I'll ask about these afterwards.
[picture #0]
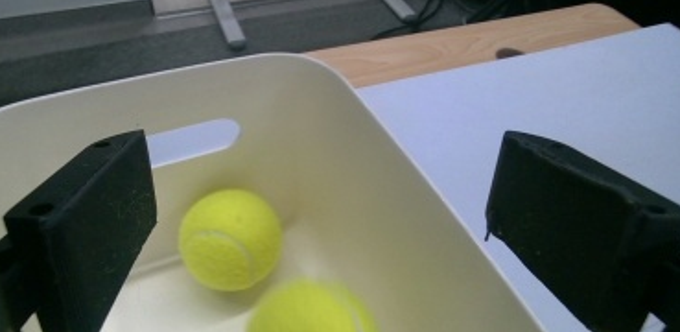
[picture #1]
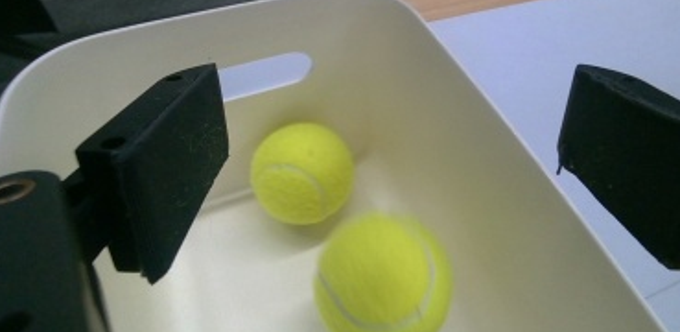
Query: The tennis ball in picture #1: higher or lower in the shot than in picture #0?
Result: higher
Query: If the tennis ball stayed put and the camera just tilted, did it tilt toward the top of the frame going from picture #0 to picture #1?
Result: no
